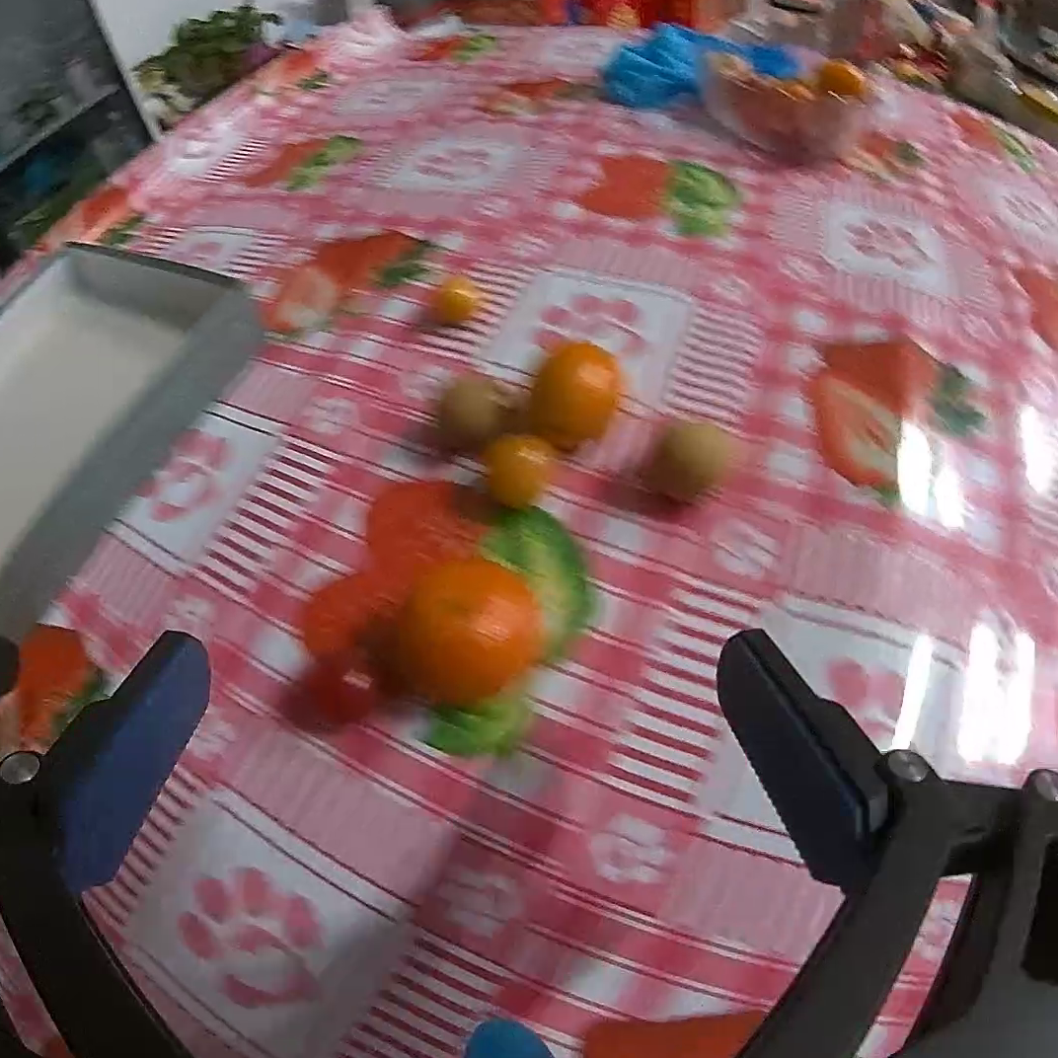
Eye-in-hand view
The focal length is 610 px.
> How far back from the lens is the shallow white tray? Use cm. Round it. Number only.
27
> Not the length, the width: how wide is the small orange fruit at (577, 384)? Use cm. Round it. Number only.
3
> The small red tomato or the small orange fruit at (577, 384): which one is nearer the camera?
small red tomato
